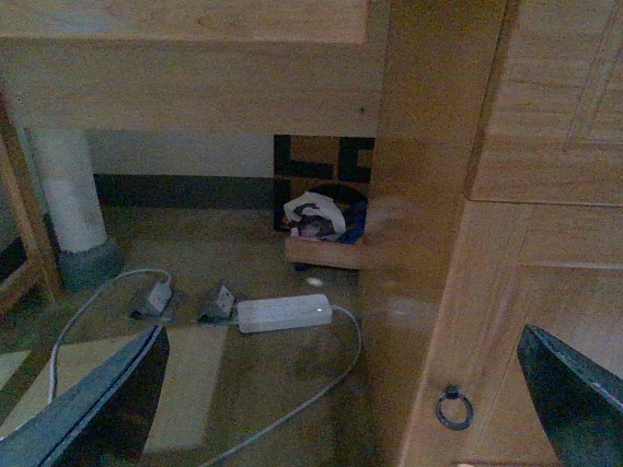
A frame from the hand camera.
Question: Compared with the spot at pixel (x=206, y=361), is the spot at pixel (x=264, y=1) farther from the camera? Yes or no?
Answer: no

Question: How much more distant than the spot at pixel (x=499, y=236) is the spot at pixel (x=466, y=430)?
Answer: 5.0 in

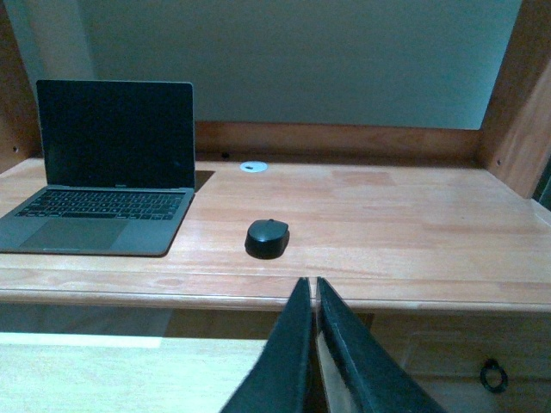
Question: Compared with the spot at pixel (x=130, y=274), is the spot at pixel (x=506, y=76) farther from the camera? Yes or no?
Answer: yes

Question: How much more distant than the spot at pixel (x=158, y=255) is the spot at pixel (x=49, y=196)?
Answer: 5.2 in

